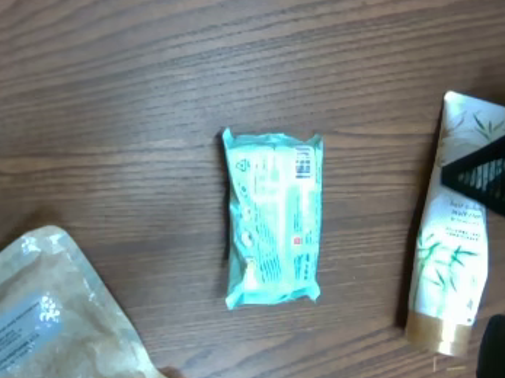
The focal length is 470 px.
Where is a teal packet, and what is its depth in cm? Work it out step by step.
Pixel: (274, 163)
Edges: (272, 134), (272, 303)
Size in the image = 303 − 134 = 169 px
Real size ≈ 12.6 cm
Depth = focal length × real size / size in the image = 470 × 12.6 / 169 = 35.0 cm
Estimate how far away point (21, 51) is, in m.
0.333
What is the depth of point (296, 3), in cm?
37.4
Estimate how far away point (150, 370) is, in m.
0.353
